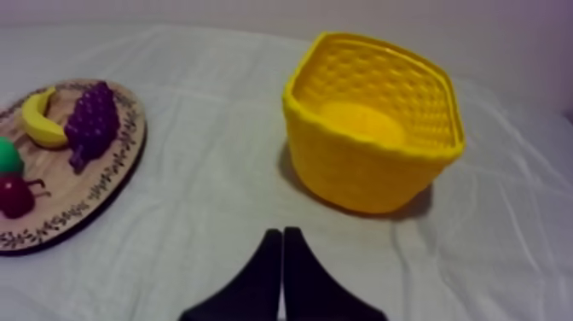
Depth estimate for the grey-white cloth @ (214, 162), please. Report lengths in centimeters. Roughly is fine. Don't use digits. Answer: thirty-six centimetres
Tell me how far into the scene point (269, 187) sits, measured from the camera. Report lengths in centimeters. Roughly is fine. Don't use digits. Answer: thirty-five centimetres
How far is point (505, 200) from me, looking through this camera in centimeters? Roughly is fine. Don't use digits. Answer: thirty-eight centimetres
